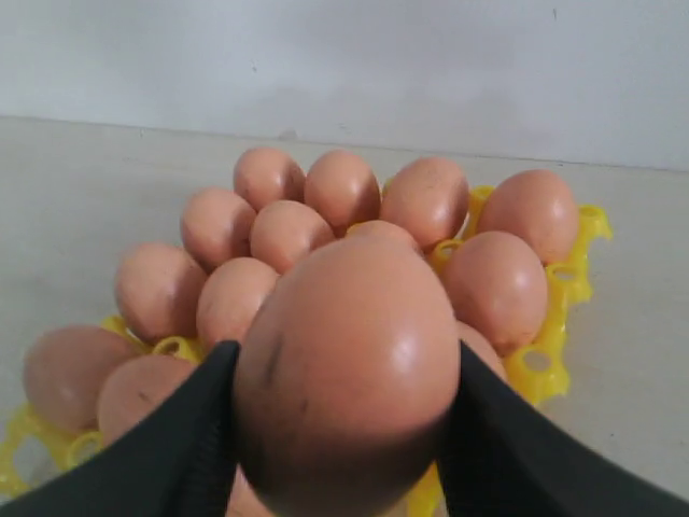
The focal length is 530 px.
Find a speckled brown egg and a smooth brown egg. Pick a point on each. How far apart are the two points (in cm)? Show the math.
Speckled brown egg: at (158, 280), depth ≈ 24.4 cm
Smooth brown egg: at (532, 205), depth ≈ 22.5 cm
Difference in the image plane ≈ 16.8 cm
Depth difference = 24.4 - 22.5 = 1.9 cm
Total distance = sqrt(difference in the image plane^2 + depth difference^2) = sqrt(16.8^2 + 1.9^2) = 16.9 cm
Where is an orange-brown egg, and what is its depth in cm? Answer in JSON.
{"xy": [287, 231], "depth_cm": 24.8}
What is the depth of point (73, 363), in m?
0.214
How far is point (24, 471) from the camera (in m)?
0.252
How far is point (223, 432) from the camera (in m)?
0.098
